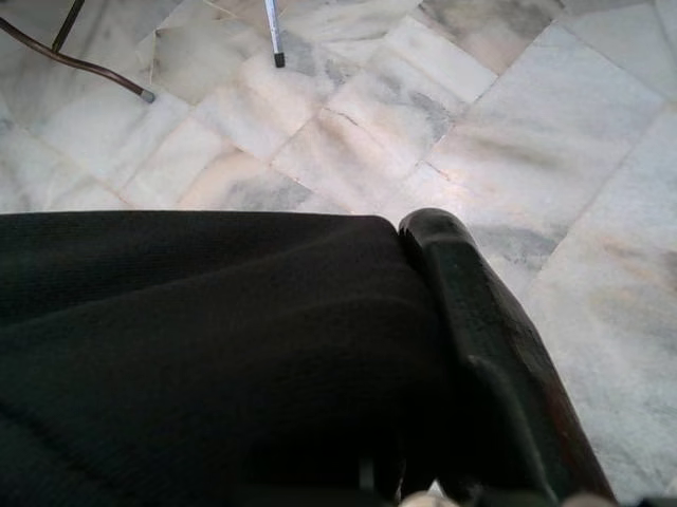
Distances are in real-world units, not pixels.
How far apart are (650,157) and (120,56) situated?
1276 mm

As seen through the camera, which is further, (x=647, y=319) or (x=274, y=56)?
(x=274, y=56)

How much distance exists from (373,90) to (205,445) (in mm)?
998

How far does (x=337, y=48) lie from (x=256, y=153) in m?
0.35

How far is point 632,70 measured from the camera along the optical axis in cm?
93.2

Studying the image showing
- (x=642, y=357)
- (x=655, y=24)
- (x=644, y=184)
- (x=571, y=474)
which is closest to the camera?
(x=571, y=474)

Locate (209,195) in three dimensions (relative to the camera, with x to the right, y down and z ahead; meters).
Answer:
(-0.277, -0.114, 0.917)

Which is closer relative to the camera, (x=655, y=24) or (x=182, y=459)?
(x=182, y=459)

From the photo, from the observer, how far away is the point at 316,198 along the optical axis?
0.88m

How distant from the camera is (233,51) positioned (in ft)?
3.59

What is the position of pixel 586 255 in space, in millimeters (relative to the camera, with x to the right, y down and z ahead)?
(449, 11, 777)

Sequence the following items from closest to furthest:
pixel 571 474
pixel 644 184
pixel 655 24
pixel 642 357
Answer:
1. pixel 571 474
2. pixel 642 357
3. pixel 644 184
4. pixel 655 24

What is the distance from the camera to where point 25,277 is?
83 mm

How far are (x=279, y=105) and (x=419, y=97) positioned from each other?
0.32 metres

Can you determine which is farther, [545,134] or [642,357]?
[545,134]

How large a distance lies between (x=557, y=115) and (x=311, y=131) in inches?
20.78

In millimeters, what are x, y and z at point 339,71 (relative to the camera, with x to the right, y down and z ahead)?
(-1, -426, 1024)

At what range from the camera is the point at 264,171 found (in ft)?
3.04

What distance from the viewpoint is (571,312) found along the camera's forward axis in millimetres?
738

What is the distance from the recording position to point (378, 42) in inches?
41.28

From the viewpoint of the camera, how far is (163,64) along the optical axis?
1.10 meters

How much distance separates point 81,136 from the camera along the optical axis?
3.368 feet

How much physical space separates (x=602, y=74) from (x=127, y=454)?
113.7cm
